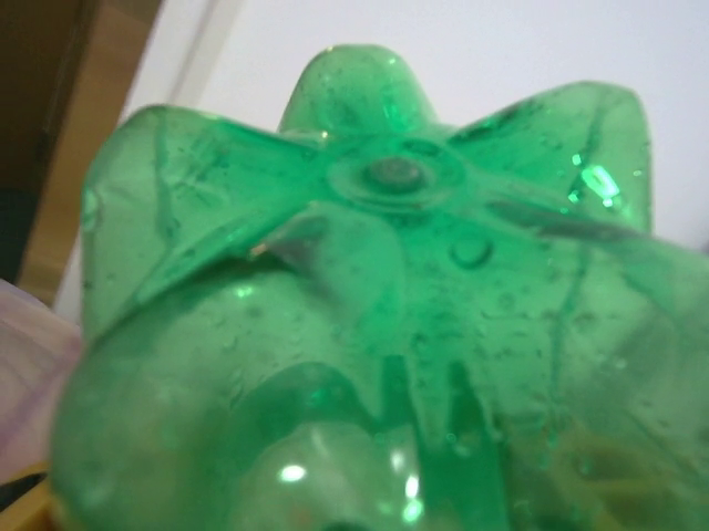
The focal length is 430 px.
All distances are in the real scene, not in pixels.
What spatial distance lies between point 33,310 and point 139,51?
0.967 feet

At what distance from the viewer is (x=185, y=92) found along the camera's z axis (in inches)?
18.04

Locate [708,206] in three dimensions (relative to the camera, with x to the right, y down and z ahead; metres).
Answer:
(0.644, -0.101, 0.767)

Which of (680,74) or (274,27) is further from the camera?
(680,74)

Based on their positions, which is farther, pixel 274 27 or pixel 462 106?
pixel 462 106

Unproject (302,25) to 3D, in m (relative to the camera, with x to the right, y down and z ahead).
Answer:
(-0.049, -0.245, 0.444)

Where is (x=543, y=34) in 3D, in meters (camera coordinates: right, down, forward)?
(0.229, -0.270, 0.506)

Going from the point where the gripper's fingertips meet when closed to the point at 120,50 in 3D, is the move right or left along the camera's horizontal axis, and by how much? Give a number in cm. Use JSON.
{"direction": "left", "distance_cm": 22.6}

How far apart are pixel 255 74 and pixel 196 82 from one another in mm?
62

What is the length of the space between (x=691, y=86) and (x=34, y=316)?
0.805m

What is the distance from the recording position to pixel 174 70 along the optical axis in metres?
0.443

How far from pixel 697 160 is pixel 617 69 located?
26.9 cm

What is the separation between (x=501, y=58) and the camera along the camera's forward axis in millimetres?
509

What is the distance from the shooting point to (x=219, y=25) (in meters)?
0.426

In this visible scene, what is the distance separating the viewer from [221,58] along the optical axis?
1.465 ft

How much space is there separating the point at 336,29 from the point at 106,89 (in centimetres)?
24.4

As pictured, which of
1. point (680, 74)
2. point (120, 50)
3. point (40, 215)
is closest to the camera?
point (120, 50)

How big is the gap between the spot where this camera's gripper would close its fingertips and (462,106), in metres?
0.517

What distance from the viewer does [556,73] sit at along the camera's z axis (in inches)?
21.32

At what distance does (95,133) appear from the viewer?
45.9cm

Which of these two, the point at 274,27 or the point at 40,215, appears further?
the point at 40,215

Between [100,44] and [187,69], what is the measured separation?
8.0 centimetres

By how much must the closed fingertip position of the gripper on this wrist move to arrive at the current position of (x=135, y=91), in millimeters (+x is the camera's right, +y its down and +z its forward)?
(-224, -213, 352)

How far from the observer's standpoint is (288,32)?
44.5cm

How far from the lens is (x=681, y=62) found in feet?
1.891

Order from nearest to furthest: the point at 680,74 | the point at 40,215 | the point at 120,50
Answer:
the point at 120,50 → the point at 40,215 → the point at 680,74
